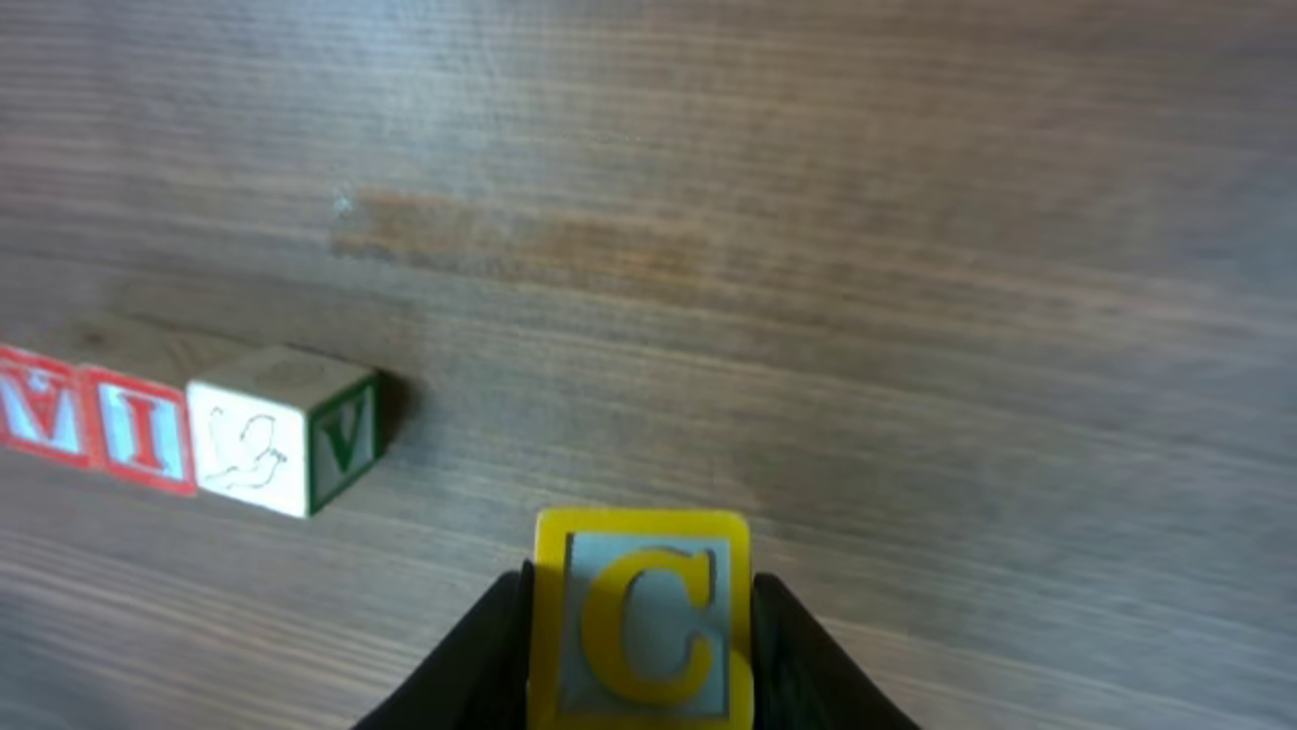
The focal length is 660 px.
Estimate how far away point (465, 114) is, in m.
0.14
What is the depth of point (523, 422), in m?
0.17
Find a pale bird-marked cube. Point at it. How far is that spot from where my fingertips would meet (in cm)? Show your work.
Where the fingertips would meet: at (640, 604), depth ≈ 9.5 cm
Pale bird-marked cube: at (286, 402), depth ≈ 14.6 cm
Forward = object depth - fingertip depth = 14.6 - 9.5 = 5.1 cm
Right of the fingertips ≈ -7.9 cm
Down from the fingertips ≈ -2.6 cm
Distance = √(forward² + right² + down²) = √(5.1² + (-7.9)² + (-2.6)²) = 9.8 cm
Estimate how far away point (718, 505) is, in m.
0.16
